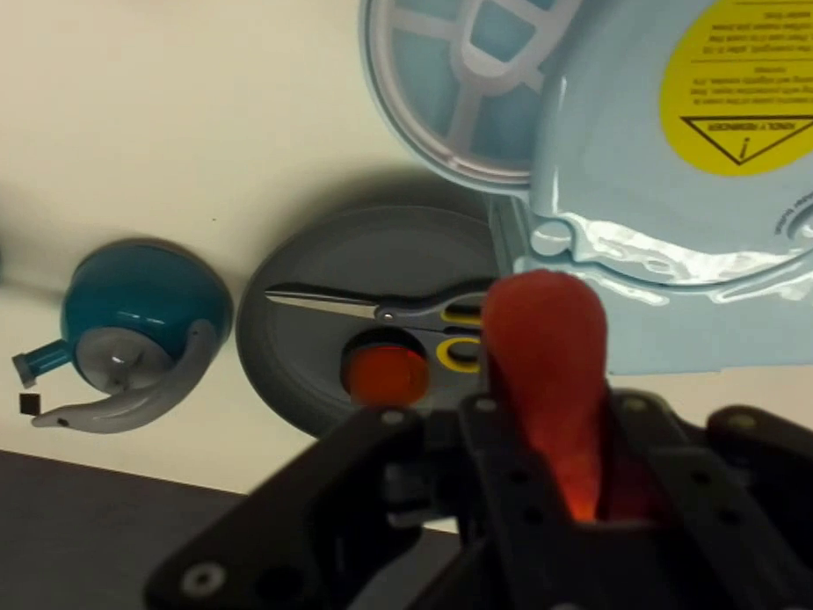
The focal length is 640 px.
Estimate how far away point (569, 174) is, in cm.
22.5
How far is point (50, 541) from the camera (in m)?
1.272
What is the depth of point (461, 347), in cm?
52.4
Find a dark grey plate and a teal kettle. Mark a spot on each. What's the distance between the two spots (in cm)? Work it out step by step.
Dark grey plate: pixel (296, 267), depth ≈ 48.5 cm
Teal kettle: pixel (143, 285), depth ≈ 46.6 cm
Gap in the image plane ≈ 10.8 cm
Depth gap = 48.5 − 46.6 = 1.9 cm
Total distance = √(gap in the image plane² + depth gap²) = √(10.8² + 1.9²) = 11.0 cm
